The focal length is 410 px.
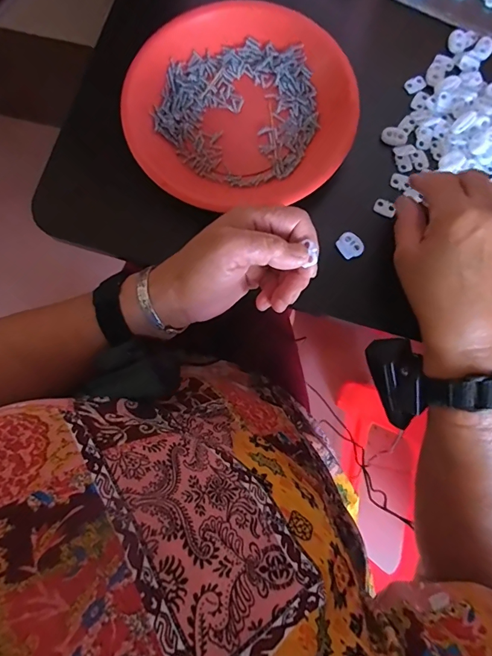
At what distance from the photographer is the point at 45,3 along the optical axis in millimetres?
1309

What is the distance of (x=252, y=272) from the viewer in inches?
12.66

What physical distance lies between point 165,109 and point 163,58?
4.6cm

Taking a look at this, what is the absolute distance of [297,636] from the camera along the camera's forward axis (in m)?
0.180

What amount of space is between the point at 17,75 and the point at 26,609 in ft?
5.152

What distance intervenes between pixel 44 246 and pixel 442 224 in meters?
1.502

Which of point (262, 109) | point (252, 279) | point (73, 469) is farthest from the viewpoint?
point (262, 109)

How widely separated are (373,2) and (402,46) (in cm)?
5.7

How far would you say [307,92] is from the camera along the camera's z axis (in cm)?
36.2

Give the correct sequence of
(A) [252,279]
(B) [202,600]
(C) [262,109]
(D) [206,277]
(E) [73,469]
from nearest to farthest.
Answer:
(B) [202,600]
(E) [73,469]
(D) [206,277]
(A) [252,279]
(C) [262,109]

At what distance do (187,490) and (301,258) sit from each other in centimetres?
16.0

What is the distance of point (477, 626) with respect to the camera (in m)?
0.246

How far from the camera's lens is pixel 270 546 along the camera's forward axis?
215 millimetres

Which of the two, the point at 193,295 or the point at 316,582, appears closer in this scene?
the point at 316,582

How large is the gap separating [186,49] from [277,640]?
43.2 centimetres

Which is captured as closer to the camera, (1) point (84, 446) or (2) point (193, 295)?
(1) point (84, 446)

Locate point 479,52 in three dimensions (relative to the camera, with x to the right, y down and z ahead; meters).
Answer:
(0.213, -0.251, 0.369)

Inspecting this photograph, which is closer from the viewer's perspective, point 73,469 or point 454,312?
point 73,469

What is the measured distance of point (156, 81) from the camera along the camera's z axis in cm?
35.6

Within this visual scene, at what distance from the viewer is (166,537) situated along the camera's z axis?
205 millimetres

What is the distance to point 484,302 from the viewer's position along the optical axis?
271mm

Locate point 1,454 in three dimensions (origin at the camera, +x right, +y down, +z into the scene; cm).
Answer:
(-12.8, 6.6, 21.5)

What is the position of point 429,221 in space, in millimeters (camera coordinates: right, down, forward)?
(127, -74, 285)
